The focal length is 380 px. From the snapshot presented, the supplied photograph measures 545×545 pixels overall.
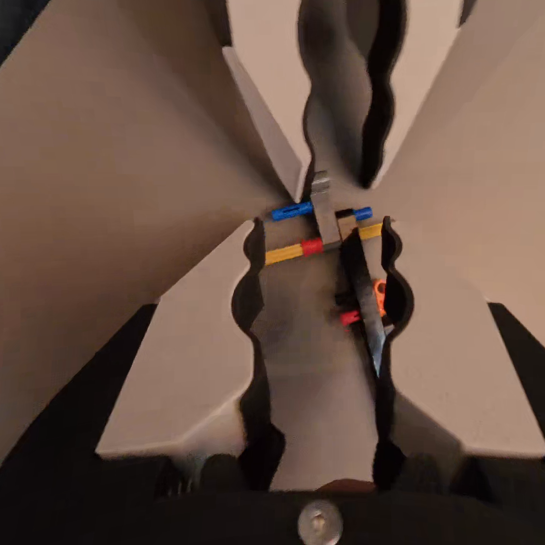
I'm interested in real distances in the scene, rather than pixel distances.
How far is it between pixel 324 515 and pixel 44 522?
0.126ft

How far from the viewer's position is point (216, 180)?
0.546 feet

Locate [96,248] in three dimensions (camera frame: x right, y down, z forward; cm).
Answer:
(-7.0, -1.0, 17.0)

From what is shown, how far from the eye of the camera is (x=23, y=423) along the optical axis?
173 millimetres

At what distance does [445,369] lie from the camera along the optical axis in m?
0.072

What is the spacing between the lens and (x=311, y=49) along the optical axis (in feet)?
0.533

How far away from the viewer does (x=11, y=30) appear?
197 millimetres

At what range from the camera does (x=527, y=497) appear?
2.07 inches

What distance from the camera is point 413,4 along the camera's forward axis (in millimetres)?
104

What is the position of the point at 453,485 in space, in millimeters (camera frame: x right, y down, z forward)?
(32, 37, 64)

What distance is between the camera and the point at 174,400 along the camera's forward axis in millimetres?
73

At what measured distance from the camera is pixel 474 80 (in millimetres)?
158

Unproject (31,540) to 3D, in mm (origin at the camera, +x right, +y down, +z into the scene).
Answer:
(-31, 35, 57)
